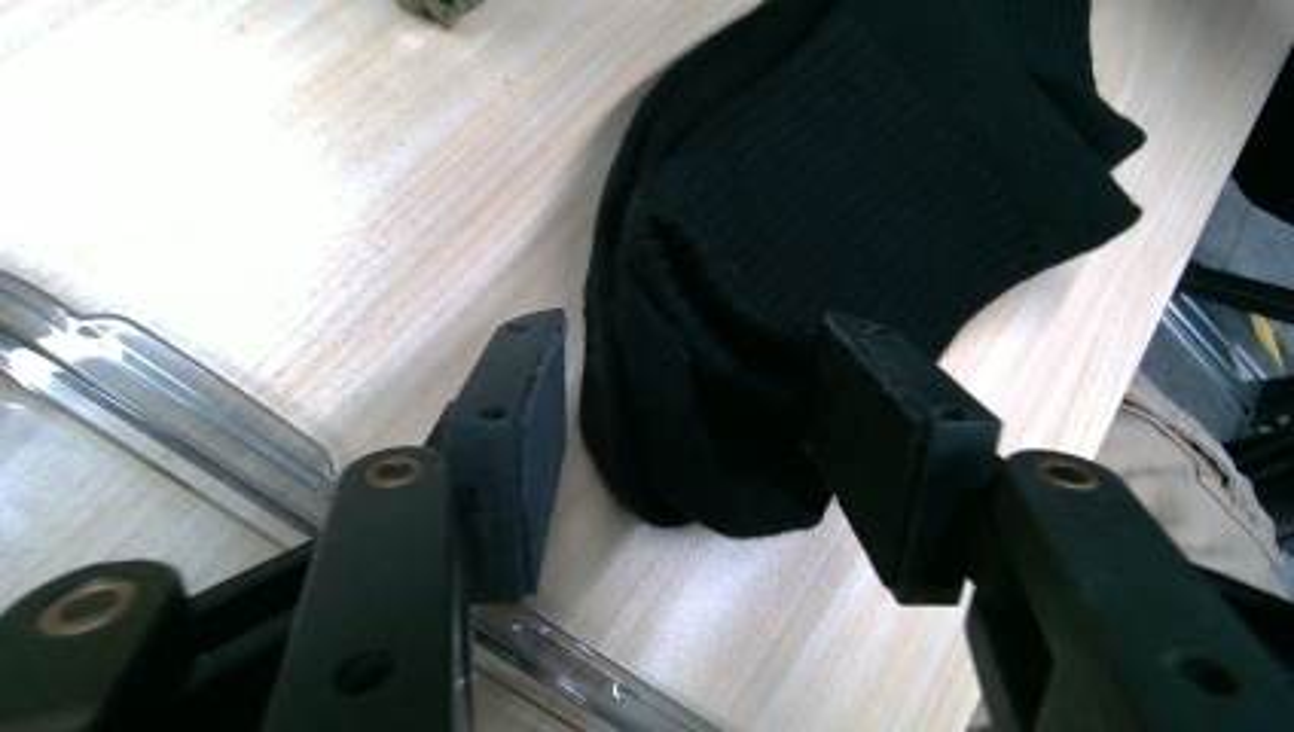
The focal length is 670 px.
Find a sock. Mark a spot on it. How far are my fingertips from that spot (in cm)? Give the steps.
Where the fingertips would meet: at (705, 377), depth ≈ 11.2 cm
Sock: at (856, 199), depth ≈ 13.0 cm
Forward = object depth - fingertip depth = 13.0 - 11.2 = 1.8 cm
Right of the fingertips ≈ 3.1 cm
Down from the fingertips ≈ -3.5 cm
Total distance = √(forward² + right² + down²) = √(1.8² + 3.1² + (-3.5)²) = 5.0 cm
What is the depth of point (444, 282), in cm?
12.3
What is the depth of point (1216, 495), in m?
0.23
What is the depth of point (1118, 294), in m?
0.18
